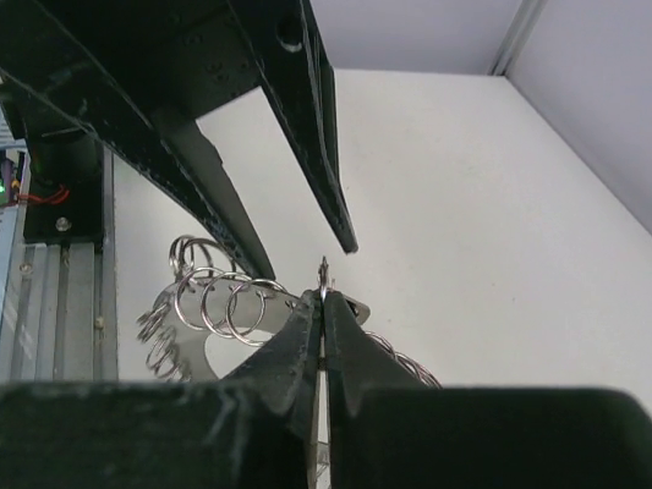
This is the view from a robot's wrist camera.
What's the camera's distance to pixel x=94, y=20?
about 12.9 centimetres
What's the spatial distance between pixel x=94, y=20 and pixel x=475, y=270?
about 48.9 centimetres
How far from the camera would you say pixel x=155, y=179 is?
about 14.7 centimetres
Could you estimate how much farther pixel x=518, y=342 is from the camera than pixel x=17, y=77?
about 37.1 centimetres
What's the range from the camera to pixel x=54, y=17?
about 11.1 centimetres
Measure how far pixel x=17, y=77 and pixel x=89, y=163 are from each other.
about 42.1 centimetres
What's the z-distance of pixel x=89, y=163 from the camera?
about 50.1 centimetres
